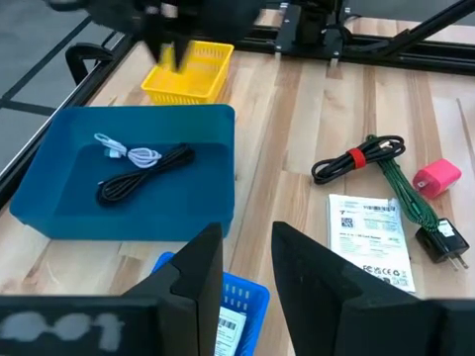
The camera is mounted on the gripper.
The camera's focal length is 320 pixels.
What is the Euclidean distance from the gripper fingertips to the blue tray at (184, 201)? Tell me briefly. Something like 32.9 cm.
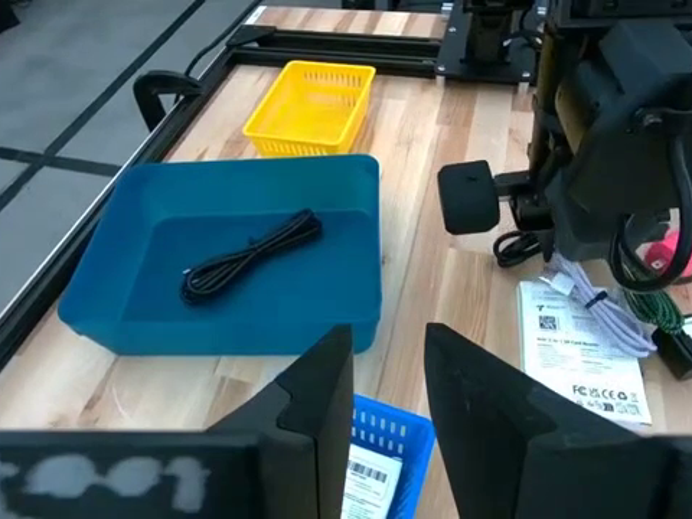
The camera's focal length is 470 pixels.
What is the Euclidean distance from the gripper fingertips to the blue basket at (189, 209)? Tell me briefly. Something like 43.8 cm.
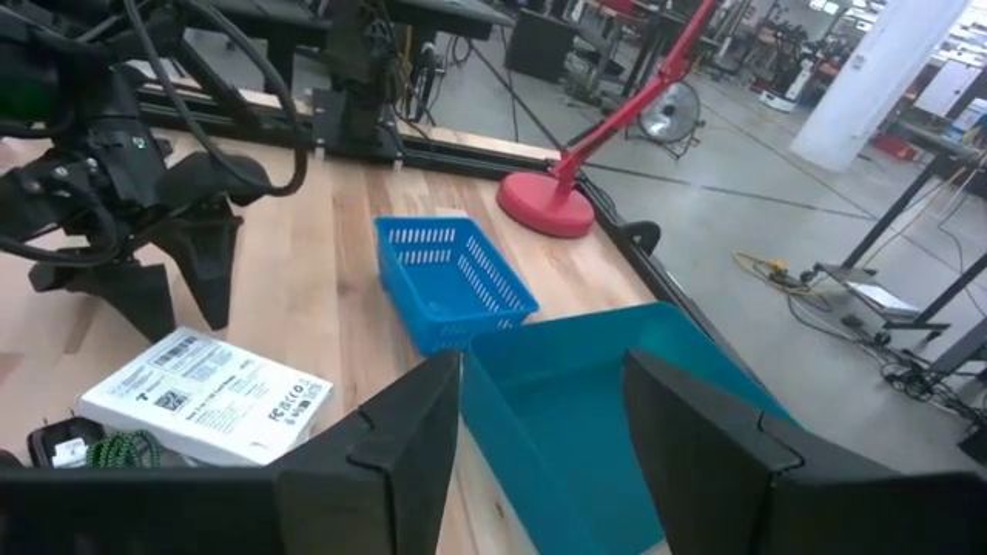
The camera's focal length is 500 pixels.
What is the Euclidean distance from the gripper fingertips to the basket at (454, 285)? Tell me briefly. Something like 43.6 cm.
